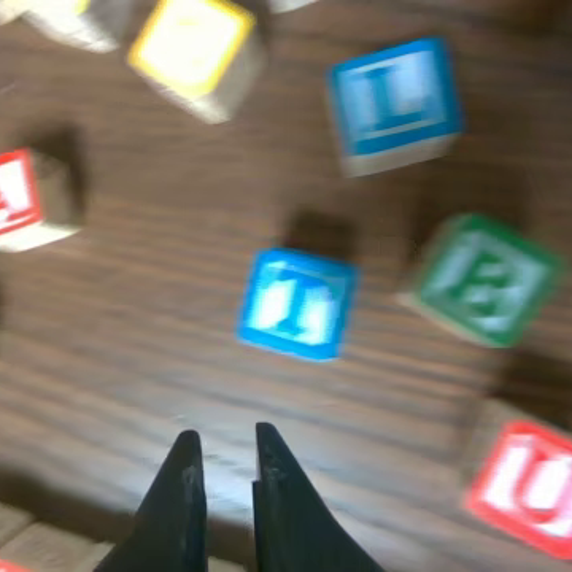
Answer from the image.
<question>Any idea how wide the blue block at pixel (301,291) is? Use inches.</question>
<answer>1.3</answer>
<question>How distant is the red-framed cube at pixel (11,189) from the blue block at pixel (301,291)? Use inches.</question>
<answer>4.3</answer>
